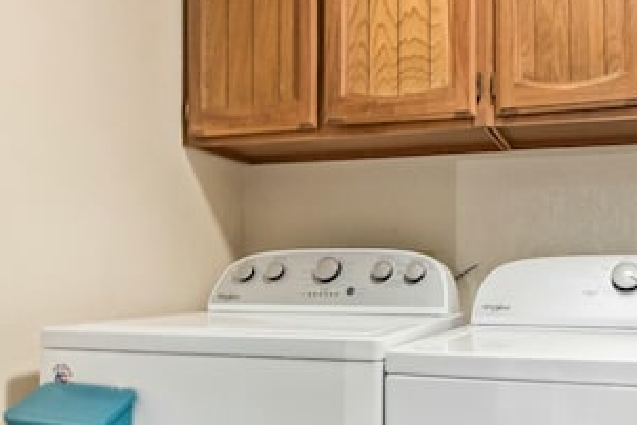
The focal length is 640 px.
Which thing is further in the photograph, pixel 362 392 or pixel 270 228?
pixel 270 228

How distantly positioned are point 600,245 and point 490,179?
0.35m

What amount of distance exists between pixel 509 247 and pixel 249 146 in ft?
2.49

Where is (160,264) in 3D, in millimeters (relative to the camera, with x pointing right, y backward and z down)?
(-387, -1721, 136)

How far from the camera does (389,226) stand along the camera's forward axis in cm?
186

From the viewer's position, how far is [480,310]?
1.52 m

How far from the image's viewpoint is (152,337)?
1172 millimetres

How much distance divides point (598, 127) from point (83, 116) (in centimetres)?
115

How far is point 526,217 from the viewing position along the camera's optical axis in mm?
1697

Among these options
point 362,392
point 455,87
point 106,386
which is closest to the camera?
point 362,392

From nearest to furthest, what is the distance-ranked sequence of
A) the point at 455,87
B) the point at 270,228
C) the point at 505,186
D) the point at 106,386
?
the point at 106,386
the point at 455,87
the point at 505,186
the point at 270,228

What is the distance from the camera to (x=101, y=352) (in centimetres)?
122

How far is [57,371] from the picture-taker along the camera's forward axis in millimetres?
1248

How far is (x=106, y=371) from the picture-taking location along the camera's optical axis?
120 cm

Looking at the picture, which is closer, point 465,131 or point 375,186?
point 465,131

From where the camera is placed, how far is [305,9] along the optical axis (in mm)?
1652

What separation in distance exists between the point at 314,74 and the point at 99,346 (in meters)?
0.81

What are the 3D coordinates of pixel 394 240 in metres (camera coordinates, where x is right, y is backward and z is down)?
(0.22, -1.85, 0.08)

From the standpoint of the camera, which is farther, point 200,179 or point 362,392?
point 200,179

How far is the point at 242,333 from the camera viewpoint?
113cm

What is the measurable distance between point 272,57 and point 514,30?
2.00 ft

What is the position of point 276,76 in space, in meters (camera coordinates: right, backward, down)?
(-0.09, -1.69, -0.34)

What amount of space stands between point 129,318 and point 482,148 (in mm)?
986
